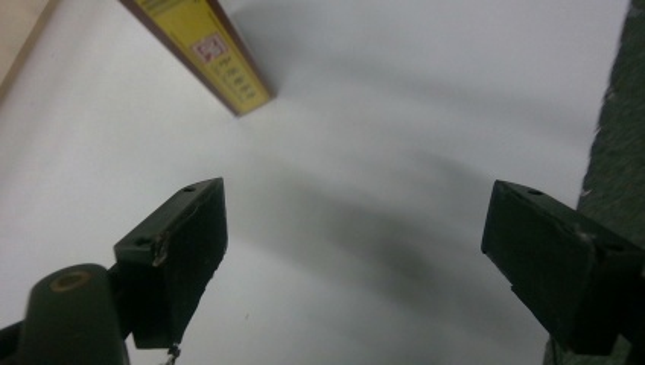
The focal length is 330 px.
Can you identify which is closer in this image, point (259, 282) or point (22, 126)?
point (259, 282)

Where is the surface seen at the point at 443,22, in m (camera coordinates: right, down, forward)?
(0.062, -0.081, 0.167)

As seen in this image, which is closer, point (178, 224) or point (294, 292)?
point (178, 224)

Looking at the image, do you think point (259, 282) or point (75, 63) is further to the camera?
point (75, 63)

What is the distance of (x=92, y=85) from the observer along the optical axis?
183mm

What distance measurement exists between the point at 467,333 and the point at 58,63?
0.838 ft

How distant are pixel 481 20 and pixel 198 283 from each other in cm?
17.5

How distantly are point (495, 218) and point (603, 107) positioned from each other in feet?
0.36

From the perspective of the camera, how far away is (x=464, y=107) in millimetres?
157

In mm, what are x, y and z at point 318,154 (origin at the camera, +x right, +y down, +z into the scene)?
(-2, -13, 161)

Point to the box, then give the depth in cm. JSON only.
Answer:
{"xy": [206, 49], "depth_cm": 11.6}

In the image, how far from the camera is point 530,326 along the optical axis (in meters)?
0.14

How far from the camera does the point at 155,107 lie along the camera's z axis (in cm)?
17.5

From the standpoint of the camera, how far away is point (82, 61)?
187 millimetres

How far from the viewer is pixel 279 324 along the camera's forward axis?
5.75 inches

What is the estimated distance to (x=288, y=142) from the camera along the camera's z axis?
6.42 inches

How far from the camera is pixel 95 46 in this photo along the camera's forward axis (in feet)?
0.62

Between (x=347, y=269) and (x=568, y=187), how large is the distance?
10.4 centimetres
